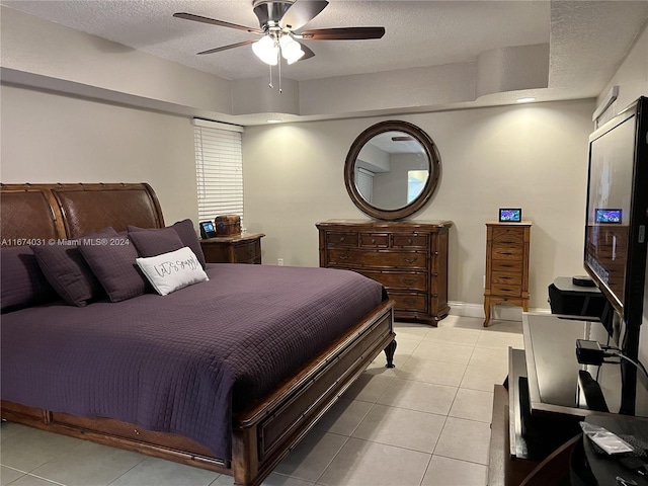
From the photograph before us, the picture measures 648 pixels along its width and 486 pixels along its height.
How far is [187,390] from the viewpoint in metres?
1.88

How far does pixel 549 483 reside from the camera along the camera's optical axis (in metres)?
1.41

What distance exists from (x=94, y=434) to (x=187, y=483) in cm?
51

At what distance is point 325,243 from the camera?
5055mm

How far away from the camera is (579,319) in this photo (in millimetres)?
2514

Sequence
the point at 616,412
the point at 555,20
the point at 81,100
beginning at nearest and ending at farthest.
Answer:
the point at 616,412 < the point at 555,20 < the point at 81,100

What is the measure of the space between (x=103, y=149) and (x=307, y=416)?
9.66 feet

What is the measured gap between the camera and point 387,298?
366cm

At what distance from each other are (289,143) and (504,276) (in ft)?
9.63

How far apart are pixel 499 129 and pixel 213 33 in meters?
2.94

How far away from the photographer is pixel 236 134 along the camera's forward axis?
228 inches

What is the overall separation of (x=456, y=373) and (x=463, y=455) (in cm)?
112

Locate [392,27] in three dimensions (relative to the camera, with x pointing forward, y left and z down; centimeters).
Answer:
(341, -51, -161)

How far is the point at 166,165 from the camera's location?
182 inches

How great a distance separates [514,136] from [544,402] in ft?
12.1

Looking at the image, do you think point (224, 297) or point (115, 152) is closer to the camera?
point (224, 297)

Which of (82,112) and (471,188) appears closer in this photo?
(82,112)

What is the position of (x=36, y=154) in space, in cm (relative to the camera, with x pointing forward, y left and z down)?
(340, 214, -66)

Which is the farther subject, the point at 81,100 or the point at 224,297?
the point at 81,100

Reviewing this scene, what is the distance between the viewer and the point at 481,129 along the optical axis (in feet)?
15.7

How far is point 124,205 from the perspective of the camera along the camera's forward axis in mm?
3936

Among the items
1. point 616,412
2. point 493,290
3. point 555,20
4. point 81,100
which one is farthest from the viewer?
point 493,290

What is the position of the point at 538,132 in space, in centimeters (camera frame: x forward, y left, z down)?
(455, -213, -110)
